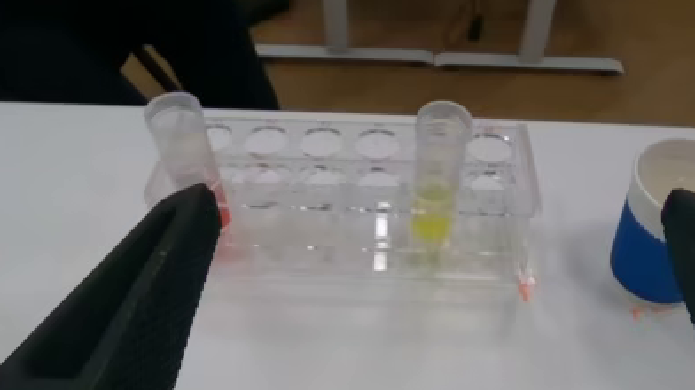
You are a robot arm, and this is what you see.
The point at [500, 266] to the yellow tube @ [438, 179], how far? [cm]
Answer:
I'd say 8.4cm.
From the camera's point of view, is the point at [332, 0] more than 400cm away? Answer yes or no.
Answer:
no
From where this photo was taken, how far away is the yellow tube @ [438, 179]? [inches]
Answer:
Roughly 13.1in.
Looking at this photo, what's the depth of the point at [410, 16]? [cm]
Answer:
Roughly 203.8cm.
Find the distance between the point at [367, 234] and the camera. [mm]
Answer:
Around 372mm.
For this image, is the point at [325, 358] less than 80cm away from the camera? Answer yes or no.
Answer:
yes
